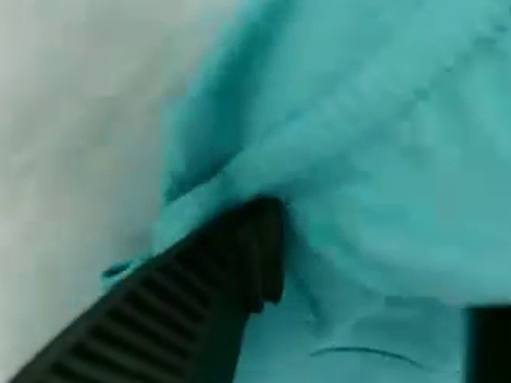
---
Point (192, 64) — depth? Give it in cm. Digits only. 10.4
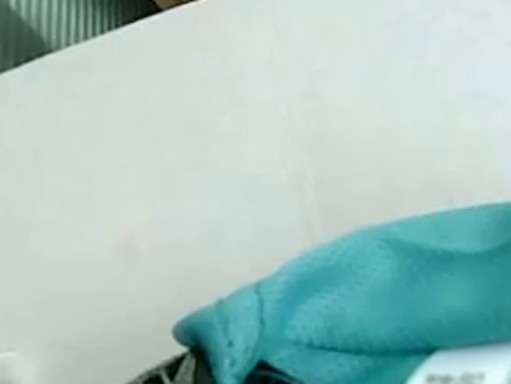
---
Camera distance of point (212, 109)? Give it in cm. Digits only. 49.2
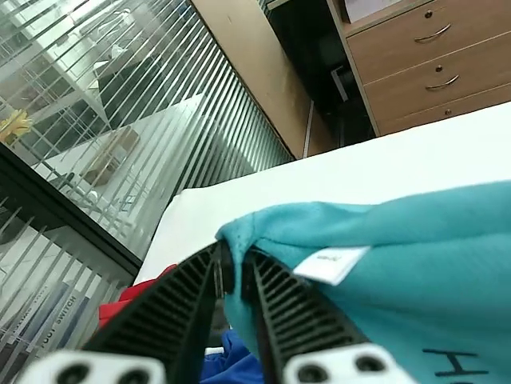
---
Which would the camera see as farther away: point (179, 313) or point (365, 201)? point (365, 201)
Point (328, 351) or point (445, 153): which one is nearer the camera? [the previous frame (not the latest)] point (328, 351)
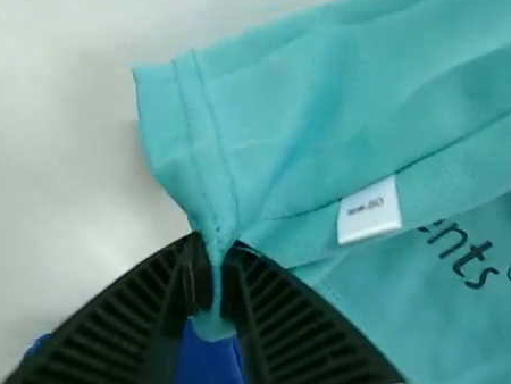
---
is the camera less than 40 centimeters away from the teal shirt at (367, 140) yes
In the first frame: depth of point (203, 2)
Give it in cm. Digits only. 9.7
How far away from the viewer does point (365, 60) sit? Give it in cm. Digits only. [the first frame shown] 10.6
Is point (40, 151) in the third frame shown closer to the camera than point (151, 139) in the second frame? no
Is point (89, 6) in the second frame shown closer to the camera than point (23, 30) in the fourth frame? no
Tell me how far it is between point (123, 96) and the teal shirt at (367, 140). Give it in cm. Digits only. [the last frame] 9.3
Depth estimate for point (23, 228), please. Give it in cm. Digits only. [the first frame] 12.3
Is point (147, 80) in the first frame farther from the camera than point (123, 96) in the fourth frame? no
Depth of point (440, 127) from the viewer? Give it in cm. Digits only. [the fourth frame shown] 16.4
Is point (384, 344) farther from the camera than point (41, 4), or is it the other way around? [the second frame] point (41, 4)
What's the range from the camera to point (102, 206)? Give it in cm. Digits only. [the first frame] 12.2
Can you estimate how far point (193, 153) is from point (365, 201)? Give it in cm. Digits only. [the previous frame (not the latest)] 62.5
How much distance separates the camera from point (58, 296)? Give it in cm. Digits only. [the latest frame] 22.3
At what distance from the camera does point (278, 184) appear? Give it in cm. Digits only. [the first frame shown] 12.0
